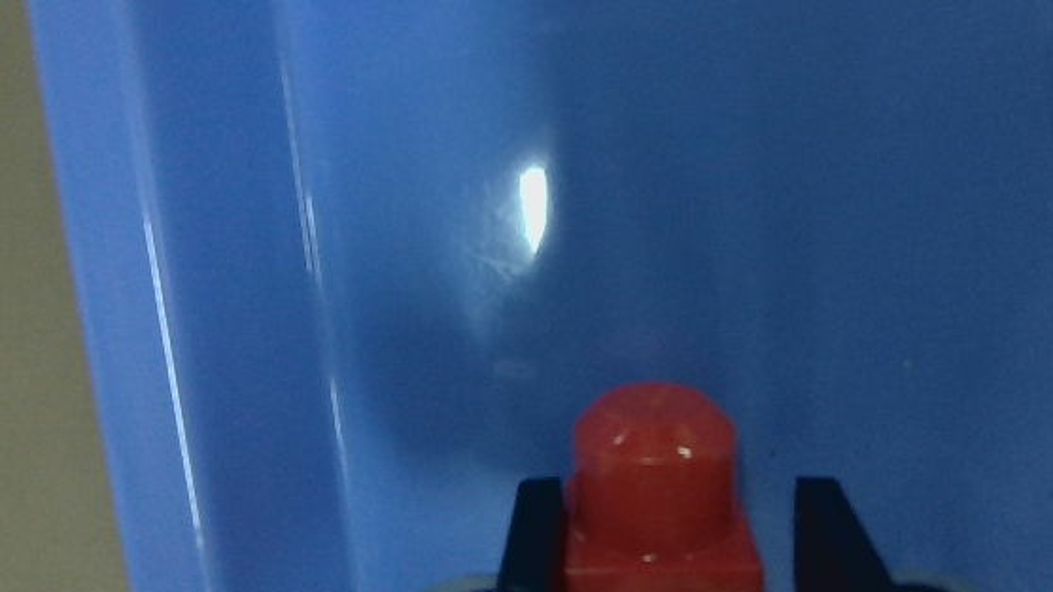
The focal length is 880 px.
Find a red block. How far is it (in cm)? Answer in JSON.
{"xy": [666, 581], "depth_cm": 12.7}
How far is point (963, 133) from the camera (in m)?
0.151
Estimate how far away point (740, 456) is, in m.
0.162
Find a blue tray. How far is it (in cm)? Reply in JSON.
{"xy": [488, 93], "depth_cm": 15.0}
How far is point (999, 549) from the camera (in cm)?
16.6
